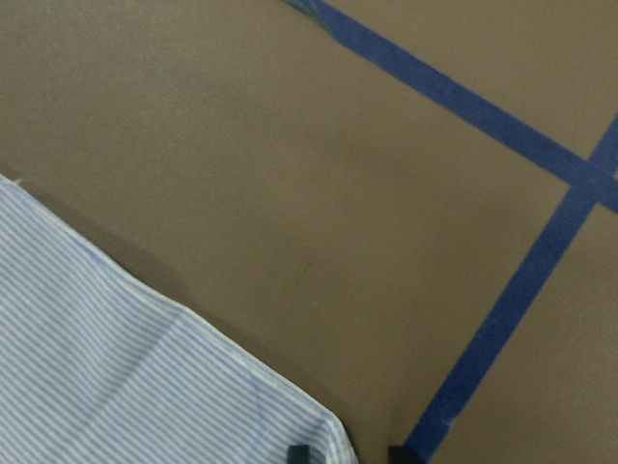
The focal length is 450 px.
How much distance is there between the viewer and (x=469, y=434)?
15.2 cm

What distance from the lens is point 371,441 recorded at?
15.4 cm

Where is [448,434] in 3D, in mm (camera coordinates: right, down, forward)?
(47, 69, 152)

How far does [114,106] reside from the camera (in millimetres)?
167

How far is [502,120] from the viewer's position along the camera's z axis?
157 mm

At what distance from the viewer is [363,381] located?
155 millimetres

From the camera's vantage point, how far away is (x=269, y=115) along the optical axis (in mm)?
163

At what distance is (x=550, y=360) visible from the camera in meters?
0.15

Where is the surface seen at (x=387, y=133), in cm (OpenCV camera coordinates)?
(2.8, -3.5, 16.0)

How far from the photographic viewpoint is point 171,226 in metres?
0.16

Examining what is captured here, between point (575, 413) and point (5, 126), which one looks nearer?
point (575, 413)

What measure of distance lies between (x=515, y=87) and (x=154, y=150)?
132 mm

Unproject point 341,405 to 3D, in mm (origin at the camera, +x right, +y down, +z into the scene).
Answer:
(11, 61, 155)

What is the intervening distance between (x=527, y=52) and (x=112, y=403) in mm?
191

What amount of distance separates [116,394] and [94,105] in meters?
0.11

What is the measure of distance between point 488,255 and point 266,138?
3.49 inches

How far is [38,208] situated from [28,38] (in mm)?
67

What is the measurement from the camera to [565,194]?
0.15 m

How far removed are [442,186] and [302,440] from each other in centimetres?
10.0
